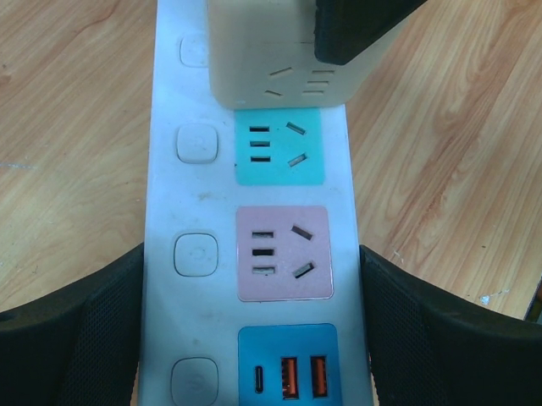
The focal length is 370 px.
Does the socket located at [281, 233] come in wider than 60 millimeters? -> No.
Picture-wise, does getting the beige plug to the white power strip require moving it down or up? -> Down.
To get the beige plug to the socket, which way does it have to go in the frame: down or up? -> Down.
